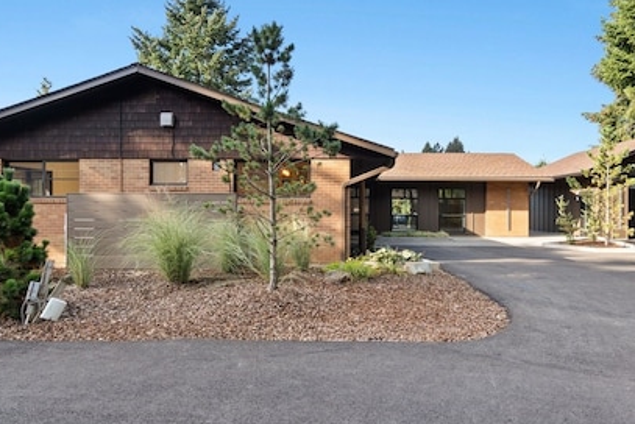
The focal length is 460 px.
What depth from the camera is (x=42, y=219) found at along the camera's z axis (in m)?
11.5

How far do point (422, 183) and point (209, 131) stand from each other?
12.5 metres

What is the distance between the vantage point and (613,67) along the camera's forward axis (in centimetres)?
2096

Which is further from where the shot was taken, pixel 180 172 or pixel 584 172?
pixel 584 172

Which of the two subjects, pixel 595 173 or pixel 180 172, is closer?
pixel 180 172

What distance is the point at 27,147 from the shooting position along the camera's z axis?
444 inches

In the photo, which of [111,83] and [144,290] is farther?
[111,83]

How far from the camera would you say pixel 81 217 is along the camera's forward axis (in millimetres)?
10943

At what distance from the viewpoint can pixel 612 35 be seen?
2121cm

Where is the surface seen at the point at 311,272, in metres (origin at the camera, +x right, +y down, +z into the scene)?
(-0.09, 1.11, 8.73)

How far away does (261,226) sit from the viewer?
7.89 m

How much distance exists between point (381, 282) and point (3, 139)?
31.0ft

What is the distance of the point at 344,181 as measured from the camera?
36.5 feet

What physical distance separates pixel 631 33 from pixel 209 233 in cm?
2200

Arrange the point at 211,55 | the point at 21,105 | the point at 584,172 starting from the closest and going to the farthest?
1. the point at 21,105
2. the point at 584,172
3. the point at 211,55

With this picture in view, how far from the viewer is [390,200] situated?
21.7 meters

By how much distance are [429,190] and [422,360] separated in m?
17.6

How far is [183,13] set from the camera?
3448 cm

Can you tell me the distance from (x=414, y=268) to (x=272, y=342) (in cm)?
458

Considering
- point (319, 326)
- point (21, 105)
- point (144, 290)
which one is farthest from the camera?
point (21, 105)

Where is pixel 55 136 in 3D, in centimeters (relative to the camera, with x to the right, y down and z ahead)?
(-609, -179, 1131)

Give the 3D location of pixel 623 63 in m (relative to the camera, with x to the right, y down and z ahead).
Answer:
(14.42, -7.02, 20.65)

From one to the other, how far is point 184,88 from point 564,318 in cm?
906
